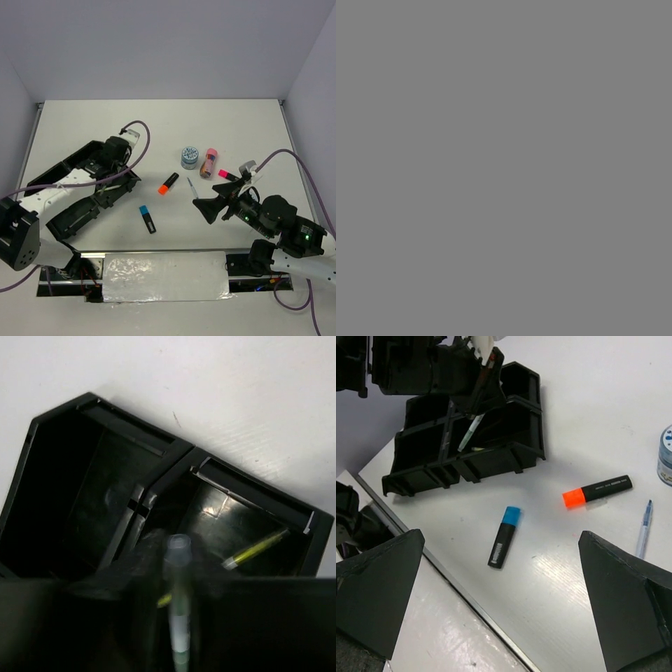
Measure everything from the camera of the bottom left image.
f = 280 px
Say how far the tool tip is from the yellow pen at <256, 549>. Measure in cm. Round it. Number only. 11
